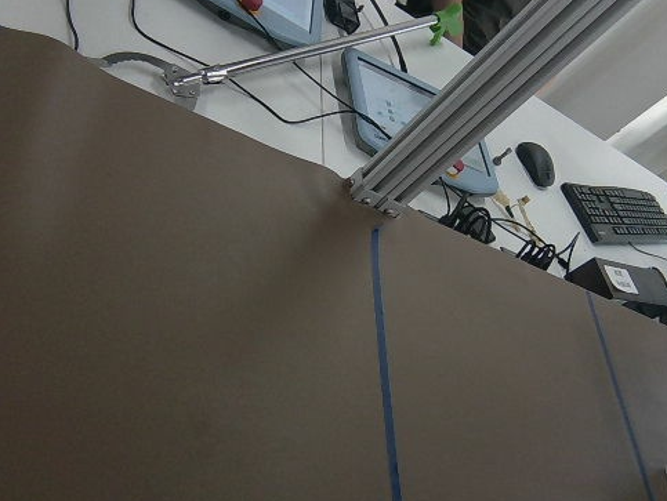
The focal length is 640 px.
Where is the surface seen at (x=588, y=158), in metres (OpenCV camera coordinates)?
(0.617, -0.224, 1.511)

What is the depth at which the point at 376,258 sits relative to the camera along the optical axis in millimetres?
683

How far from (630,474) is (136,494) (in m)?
0.59

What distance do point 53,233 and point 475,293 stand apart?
0.47m

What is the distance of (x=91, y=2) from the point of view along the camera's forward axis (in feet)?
2.61

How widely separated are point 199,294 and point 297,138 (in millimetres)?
411

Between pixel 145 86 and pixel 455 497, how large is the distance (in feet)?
1.85

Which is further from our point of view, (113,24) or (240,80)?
(240,80)

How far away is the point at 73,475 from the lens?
1.341 feet

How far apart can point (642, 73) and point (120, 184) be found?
232.3 cm

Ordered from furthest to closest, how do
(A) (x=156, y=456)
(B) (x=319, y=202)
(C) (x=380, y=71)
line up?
(C) (x=380, y=71)
(B) (x=319, y=202)
(A) (x=156, y=456)

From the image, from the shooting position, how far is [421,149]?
648 mm

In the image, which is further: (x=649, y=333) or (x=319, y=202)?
(x=649, y=333)

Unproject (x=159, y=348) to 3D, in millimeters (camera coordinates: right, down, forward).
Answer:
(-128, 72, 486)

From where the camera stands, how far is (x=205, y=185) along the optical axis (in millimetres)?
596

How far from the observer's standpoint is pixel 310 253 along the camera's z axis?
630 mm

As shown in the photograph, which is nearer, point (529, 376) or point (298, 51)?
point (529, 376)

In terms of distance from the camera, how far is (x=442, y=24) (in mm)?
1204

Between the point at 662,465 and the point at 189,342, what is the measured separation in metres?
0.64

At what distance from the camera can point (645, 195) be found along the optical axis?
155.4 centimetres

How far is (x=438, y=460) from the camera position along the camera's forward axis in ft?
1.93

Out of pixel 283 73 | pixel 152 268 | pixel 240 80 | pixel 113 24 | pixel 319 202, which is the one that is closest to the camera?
pixel 152 268

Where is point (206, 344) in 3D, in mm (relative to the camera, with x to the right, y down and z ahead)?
(-99, 73, 511)
